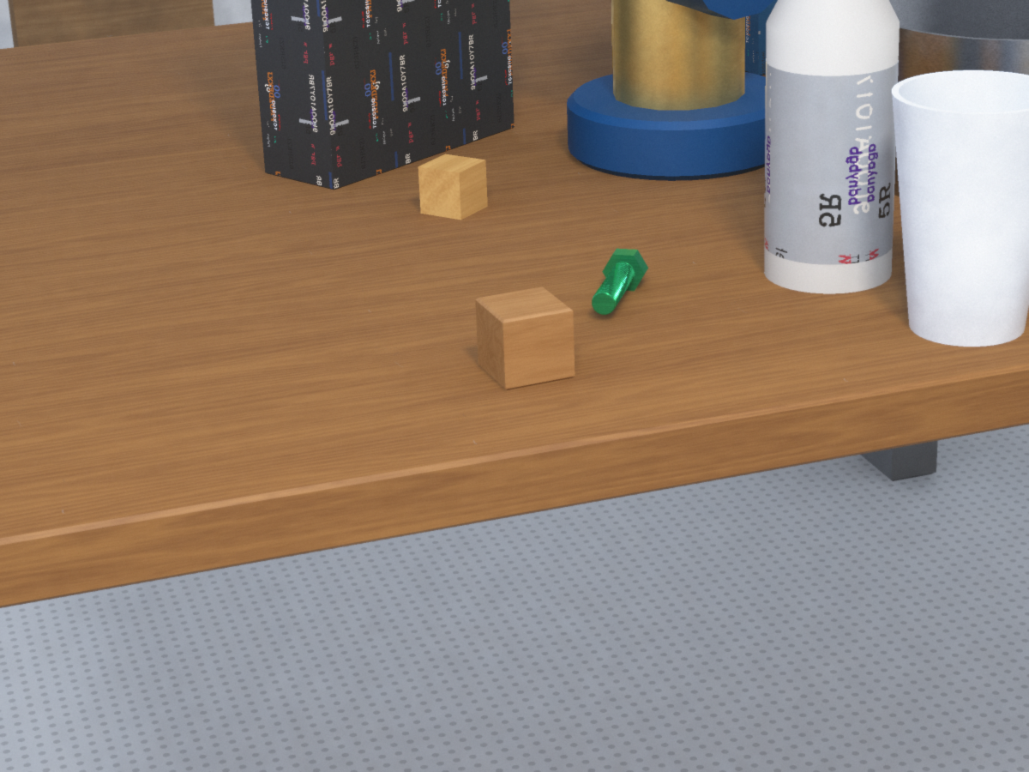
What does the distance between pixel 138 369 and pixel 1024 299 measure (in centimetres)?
40.9

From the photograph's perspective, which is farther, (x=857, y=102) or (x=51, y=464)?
(x=857, y=102)

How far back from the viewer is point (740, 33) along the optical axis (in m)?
1.261

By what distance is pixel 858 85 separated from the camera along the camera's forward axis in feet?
3.365

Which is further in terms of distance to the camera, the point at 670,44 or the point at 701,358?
the point at 670,44

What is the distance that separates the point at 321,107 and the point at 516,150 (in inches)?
5.37

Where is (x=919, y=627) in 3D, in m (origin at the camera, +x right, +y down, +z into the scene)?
(0.418, 0.249, 2.240)

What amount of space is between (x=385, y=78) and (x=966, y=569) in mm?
1284

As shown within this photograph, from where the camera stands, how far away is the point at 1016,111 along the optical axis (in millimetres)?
942

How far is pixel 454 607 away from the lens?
7.598 feet

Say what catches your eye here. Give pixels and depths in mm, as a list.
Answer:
- cube (453, 186): 1188 mm
- cup (965, 203): 962 mm

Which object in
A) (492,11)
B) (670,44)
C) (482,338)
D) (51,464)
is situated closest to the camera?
(51,464)

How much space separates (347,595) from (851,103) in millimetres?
1411

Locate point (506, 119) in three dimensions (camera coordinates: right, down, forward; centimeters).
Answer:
(-0.5, -16.6, 135.2)

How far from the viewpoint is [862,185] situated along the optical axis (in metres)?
1.046

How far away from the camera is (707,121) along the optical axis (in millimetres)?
1233

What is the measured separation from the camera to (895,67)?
1040 mm

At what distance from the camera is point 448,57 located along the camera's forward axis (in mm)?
1299
